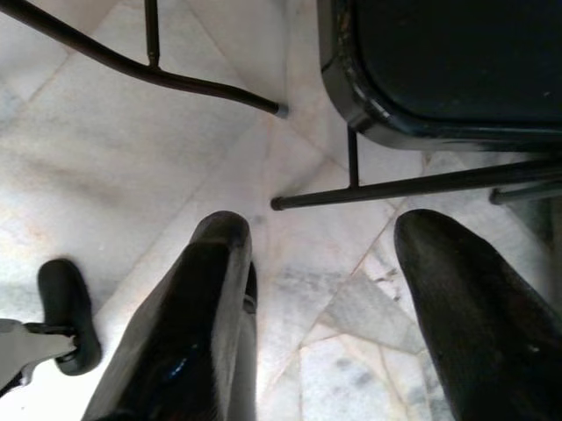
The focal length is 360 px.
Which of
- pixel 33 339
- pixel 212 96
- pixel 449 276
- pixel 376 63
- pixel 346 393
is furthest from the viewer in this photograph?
pixel 346 393

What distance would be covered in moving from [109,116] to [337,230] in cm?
44.7

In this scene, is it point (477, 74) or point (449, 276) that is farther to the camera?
point (477, 74)

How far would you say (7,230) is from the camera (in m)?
0.586

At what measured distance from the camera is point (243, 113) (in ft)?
2.084

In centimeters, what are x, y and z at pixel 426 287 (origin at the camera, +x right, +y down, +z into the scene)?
(3.5, 1.9, 8.5)

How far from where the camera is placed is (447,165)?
67.5 centimetres

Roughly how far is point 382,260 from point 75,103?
0.607 metres

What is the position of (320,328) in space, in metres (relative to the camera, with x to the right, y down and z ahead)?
(0.072, 0.222, 0.644)

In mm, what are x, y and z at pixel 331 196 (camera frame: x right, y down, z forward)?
(73, -14, 517)

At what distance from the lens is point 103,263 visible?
1.960 feet

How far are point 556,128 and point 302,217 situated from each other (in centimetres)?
42.4

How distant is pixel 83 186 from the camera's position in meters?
0.600

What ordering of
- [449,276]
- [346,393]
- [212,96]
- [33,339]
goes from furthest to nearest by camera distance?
[346,393], [212,96], [33,339], [449,276]

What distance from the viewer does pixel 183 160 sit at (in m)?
0.618

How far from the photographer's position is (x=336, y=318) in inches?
25.54

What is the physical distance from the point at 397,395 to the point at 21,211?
73.8cm

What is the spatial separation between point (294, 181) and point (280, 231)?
3.68 inches

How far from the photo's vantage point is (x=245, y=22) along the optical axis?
0.635 m

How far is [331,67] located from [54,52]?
57.1 cm

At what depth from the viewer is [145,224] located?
0.607 meters

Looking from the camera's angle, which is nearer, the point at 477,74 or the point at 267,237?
the point at 477,74

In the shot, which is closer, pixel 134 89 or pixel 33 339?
pixel 33 339
